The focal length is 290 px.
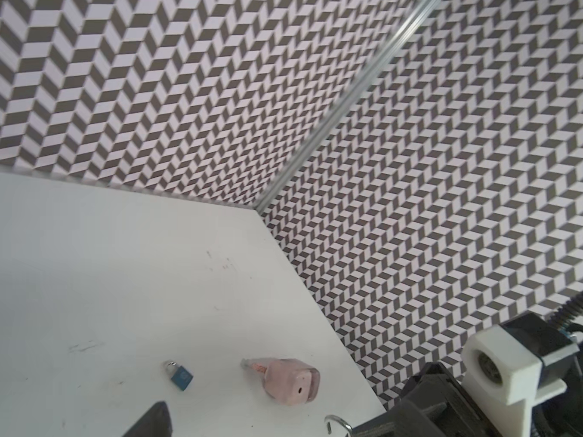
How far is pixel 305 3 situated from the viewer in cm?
58.7

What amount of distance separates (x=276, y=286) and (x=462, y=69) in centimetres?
66.0

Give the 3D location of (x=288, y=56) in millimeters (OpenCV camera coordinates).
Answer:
(-5, -315, 650)

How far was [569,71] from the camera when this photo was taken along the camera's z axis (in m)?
0.653

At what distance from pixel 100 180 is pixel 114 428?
0.434 m

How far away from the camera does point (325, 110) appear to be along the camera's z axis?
862 millimetres

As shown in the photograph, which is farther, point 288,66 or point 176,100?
point 288,66

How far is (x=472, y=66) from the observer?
0.734 meters

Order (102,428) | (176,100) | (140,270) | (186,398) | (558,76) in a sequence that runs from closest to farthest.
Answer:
(102,428) → (186,398) → (140,270) → (176,100) → (558,76)

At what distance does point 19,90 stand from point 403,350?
921 millimetres

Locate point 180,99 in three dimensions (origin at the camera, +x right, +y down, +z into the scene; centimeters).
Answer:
(-20.8, -20.6, 56.4)

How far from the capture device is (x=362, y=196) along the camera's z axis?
0.845m

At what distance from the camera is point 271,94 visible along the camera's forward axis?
2.288 ft

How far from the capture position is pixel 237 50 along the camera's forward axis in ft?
1.866

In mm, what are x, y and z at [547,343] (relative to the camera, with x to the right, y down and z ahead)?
(146, 67, 165)

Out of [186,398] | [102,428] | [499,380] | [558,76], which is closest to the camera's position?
[499,380]

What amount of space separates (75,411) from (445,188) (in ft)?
2.675

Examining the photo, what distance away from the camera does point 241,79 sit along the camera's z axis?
621 millimetres

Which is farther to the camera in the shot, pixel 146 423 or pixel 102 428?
pixel 102 428

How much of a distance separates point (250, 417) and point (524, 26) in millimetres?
923

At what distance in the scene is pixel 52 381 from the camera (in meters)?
0.286

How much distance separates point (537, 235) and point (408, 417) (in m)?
0.762
